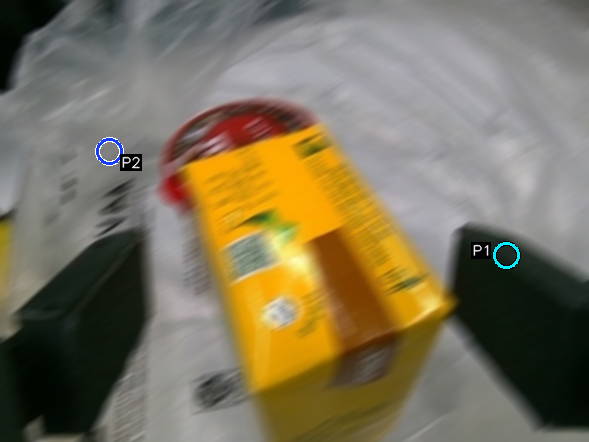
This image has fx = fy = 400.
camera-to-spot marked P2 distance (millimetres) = 229
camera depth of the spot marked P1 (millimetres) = 81
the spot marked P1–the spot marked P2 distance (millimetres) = 217
